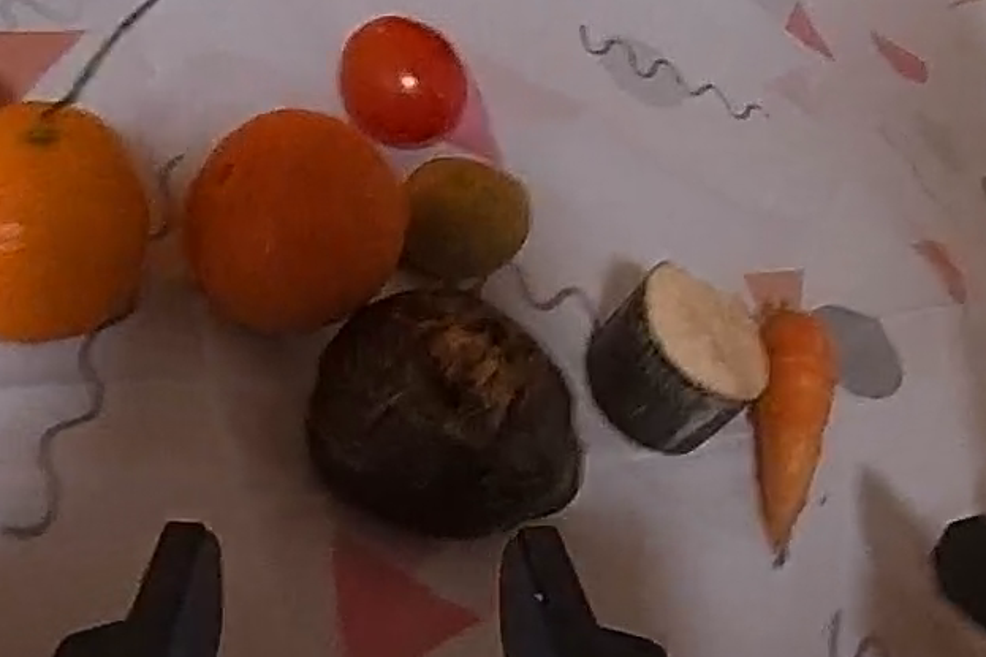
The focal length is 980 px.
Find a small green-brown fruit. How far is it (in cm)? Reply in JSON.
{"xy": [466, 216], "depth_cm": 18.7}
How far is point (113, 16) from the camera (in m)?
0.212
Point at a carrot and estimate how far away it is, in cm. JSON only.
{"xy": [792, 417], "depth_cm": 19.3}
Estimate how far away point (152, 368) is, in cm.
16.3
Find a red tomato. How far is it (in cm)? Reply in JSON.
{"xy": [402, 78], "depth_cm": 20.5}
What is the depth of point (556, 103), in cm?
24.9
